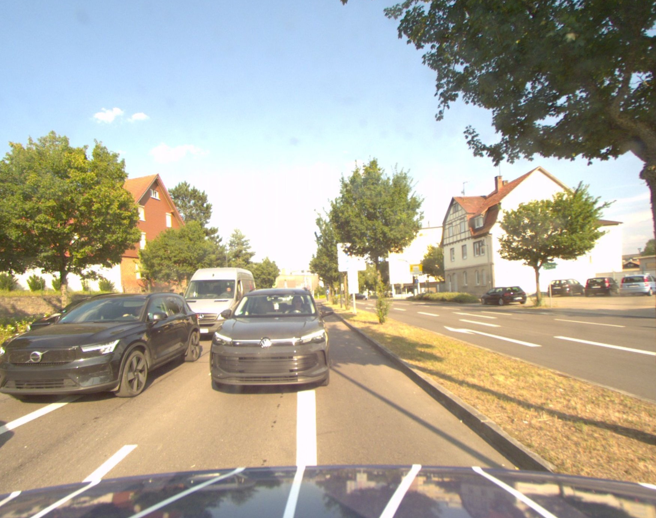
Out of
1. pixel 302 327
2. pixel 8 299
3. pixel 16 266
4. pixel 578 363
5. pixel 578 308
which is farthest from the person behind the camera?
pixel 578 308

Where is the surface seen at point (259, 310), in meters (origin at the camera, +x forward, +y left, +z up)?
(6.96, 1.45, -1.08)

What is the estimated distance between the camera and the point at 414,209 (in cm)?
1349

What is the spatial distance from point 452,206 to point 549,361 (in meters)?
37.3

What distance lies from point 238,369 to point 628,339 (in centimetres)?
1131

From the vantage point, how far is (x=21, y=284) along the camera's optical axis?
22439mm

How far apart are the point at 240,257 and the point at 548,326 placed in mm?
44143

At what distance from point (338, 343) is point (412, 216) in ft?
18.1

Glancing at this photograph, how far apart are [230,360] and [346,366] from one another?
3.47m

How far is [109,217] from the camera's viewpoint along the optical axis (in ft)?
48.3

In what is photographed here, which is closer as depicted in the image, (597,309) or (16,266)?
(16,266)

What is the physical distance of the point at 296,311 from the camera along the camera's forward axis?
6830 millimetres

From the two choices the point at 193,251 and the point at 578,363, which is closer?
the point at 578,363

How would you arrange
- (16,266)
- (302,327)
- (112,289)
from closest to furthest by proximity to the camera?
(302,327) → (16,266) → (112,289)

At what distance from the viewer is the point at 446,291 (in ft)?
149

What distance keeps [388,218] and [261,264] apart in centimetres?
3903

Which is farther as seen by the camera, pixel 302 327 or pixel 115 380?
pixel 302 327

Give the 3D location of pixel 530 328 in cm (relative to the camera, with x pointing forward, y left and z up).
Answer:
(1319, -754, -265)

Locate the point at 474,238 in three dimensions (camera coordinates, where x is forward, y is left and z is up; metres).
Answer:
(37.08, -15.03, 1.99)

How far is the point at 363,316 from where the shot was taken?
19575 mm

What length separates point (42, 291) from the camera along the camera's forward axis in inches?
902

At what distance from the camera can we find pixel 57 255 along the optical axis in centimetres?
1394

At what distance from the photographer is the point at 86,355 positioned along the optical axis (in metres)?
4.21
